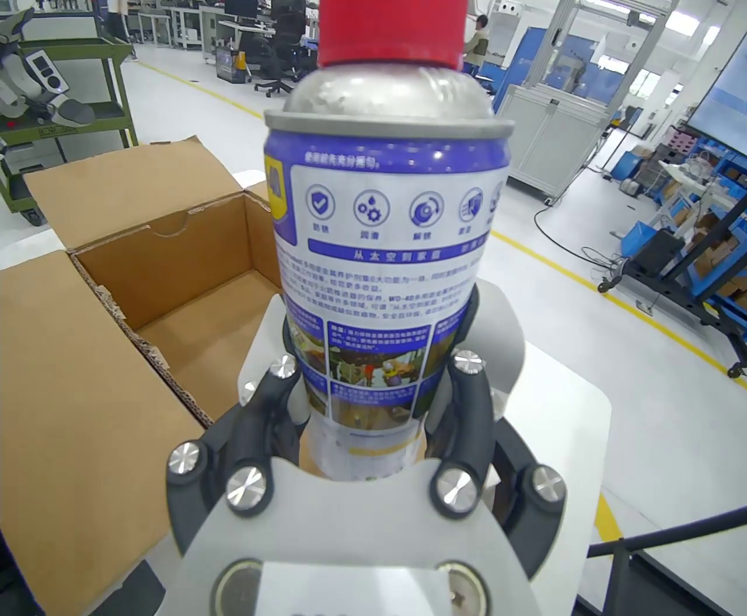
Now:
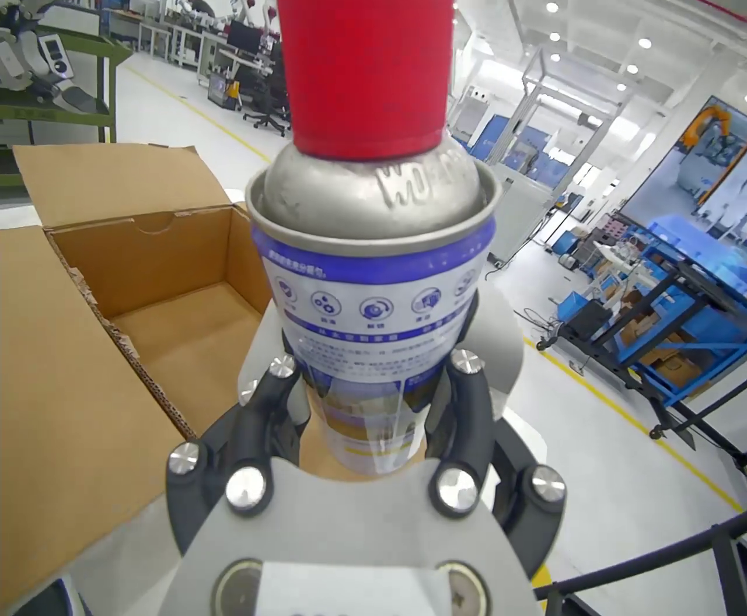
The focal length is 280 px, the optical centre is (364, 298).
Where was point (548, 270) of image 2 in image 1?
[608, 201]
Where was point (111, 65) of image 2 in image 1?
[115, 64]
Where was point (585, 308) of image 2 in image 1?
[653, 239]
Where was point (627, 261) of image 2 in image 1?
[699, 180]
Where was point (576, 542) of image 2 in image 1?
[645, 490]
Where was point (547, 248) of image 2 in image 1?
[605, 175]
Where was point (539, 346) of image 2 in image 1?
[601, 288]
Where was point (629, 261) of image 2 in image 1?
[701, 180]
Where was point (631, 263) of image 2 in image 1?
[704, 183]
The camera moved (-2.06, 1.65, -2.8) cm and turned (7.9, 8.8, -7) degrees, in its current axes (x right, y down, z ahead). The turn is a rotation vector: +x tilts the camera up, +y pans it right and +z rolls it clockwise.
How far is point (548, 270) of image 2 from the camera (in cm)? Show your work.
In image 1: (608, 201)
Lens distortion: too large to triangulate
Estimated depth ≈ 403.5 cm
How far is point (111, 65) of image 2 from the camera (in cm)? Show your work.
In image 1: (115, 64)
Lens distortion: too large to triangulate
Estimated depth ≈ 109.9 cm
